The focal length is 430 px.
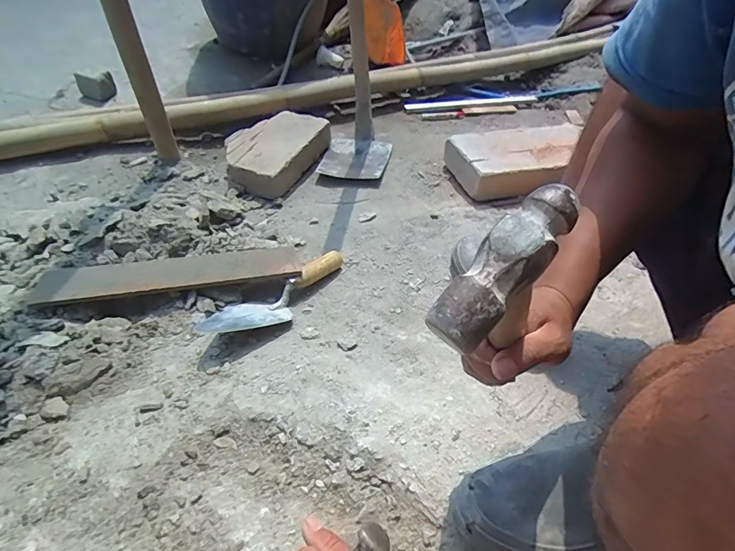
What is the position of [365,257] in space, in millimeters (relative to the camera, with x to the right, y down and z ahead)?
(-5, -36, 854)

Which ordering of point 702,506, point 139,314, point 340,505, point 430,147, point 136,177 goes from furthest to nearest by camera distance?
1. point 430,147
2. point 136,177
3. point 139,314
4. point 340,505
5. point 702,506

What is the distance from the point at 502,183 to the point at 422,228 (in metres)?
0.24

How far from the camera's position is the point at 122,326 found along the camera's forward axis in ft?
2.16

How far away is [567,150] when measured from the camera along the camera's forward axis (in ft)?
3.48

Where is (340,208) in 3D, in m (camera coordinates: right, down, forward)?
(-0.061, -0.154, 0.991)

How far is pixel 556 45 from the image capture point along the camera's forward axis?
1809 mm

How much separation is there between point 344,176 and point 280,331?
1.747 ft

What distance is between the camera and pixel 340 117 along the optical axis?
1.37m

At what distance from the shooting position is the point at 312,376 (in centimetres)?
60.6

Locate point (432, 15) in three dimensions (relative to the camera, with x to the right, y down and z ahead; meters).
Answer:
(0.298, -1.185, 1.956)

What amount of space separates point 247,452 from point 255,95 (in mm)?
1050

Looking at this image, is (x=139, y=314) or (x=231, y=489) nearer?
(x=231, y=489)

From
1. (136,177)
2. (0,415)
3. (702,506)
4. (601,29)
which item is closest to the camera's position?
(702,506)

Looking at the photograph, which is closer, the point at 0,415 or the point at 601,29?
the point at 0,415

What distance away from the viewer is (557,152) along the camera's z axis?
3.462ft

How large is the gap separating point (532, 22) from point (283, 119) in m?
1.35

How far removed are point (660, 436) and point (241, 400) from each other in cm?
51.9

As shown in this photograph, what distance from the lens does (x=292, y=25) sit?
5.097 ft

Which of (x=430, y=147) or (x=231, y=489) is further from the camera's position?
(x=430, y=147)

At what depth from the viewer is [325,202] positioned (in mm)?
1011

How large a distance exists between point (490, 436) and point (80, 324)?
0.61 m

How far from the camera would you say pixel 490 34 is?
1.79m
